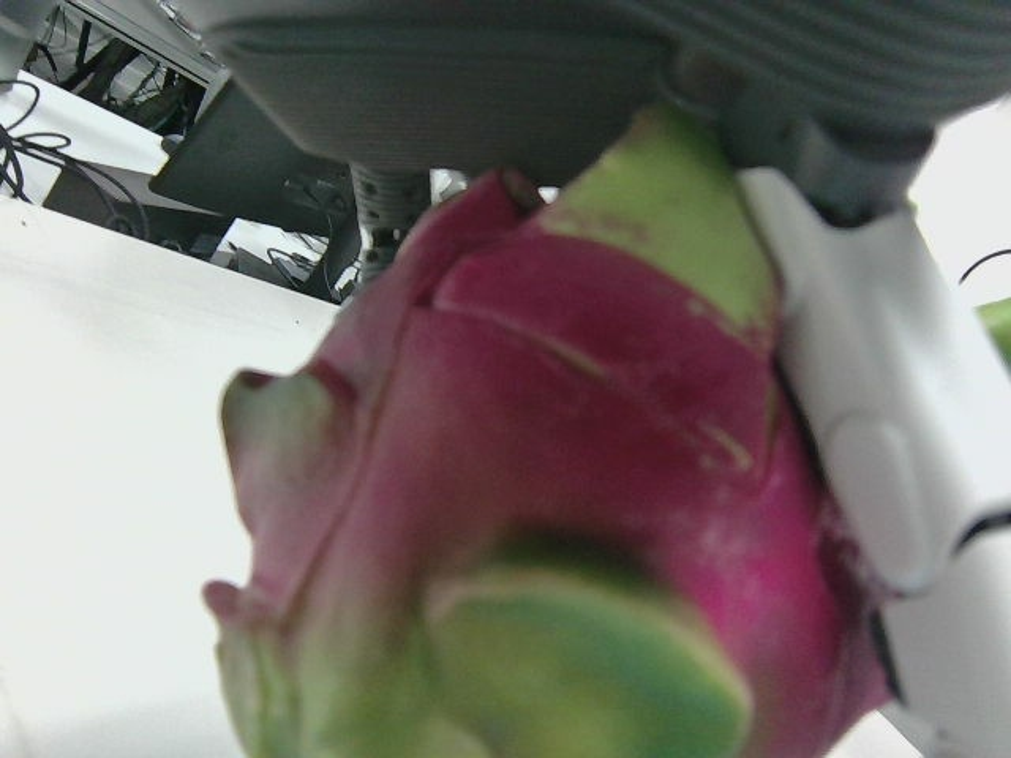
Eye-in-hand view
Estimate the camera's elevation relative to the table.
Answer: 293 millimeters
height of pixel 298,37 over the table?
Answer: 289 millimeters
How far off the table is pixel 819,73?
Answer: 317 millimeters
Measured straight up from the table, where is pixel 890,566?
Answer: 286 millimeters
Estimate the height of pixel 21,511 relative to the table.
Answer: 0 millimeters
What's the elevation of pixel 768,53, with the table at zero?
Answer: 315 millimeters
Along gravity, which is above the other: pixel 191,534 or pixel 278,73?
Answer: pixel 278,73
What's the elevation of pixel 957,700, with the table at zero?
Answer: 280 millimeters
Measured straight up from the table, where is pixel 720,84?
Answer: 313 millimeters
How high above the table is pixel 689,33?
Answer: 313 millimeters
